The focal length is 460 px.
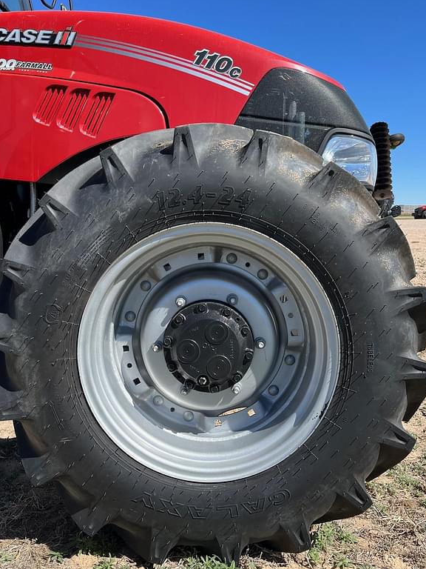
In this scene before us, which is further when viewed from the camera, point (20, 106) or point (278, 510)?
point (20, 106)

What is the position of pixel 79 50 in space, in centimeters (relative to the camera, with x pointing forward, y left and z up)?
(205, 60, 105)

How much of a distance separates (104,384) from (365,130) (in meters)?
1.64

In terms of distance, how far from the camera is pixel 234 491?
5.39 ft

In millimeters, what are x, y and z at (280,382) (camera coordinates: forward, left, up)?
(1866, -274, -397)

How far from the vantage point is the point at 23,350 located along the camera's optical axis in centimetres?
161

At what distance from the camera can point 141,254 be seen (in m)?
1.71

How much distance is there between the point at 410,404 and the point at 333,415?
315 mm

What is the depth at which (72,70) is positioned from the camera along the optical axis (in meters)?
2.06

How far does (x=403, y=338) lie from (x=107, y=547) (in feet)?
4.43

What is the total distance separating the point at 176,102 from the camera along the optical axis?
6.56 ft

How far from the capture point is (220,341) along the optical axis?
1.77 metres

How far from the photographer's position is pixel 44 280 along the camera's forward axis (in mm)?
1607

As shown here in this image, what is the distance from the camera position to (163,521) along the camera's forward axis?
162 centimetres

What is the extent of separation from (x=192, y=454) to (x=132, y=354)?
1.50 feet

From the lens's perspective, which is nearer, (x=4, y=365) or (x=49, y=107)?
(x=4, y=365)

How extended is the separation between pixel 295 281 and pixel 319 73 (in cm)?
106

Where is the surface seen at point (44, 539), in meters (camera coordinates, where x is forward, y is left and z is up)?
(1.82, 0.66, -1.01)

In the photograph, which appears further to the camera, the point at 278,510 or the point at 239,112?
the point at 239,112

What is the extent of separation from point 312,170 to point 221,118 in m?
0.59

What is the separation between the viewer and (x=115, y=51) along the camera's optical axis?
2.02 meters
